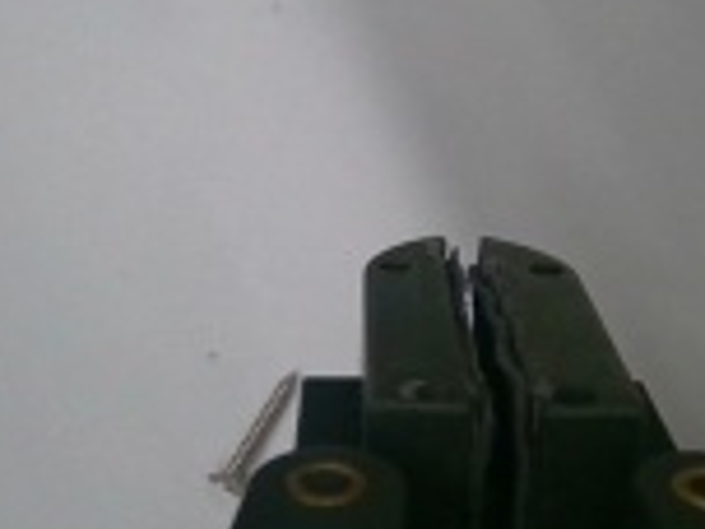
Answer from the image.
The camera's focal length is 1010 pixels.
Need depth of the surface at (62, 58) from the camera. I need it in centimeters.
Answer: About 21.1 cm.
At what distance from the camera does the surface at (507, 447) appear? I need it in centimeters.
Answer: It's roughly 8.0 cm from the lens.
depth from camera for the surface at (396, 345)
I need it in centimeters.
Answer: The surface at (396, 345) sits about 8.5 cm away.
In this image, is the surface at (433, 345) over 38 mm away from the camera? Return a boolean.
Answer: true
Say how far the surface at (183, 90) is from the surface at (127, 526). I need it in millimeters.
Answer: About 86 mm.
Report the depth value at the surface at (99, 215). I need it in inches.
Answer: The depth is 7.9 in.
